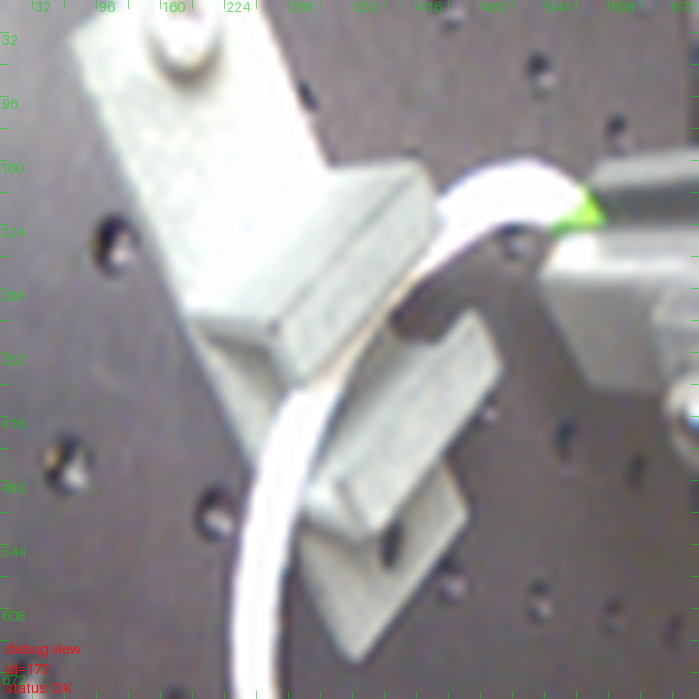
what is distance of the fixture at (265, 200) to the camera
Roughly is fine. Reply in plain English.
I'd say 15 centimeters.
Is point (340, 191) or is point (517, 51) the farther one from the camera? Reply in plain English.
I'd go with point (517, 51).
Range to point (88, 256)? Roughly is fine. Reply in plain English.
It's about 14 centimeters away.
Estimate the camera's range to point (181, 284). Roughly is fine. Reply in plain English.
It's 14 centimeters away.
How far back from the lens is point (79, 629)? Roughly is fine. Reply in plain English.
Point (79, 629) sits about 14 centimeters away.
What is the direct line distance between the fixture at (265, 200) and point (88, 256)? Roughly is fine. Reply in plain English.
That's roughly 3 centimeters.
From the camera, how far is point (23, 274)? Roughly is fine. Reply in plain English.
Depth: 13 centimeters.
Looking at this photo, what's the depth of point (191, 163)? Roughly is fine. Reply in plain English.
I'd estimate 14 centimeters.
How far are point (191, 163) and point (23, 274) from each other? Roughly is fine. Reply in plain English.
About 3 centimeters.
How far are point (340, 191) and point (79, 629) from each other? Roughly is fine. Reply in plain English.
Somewhere around 6 centimeters.
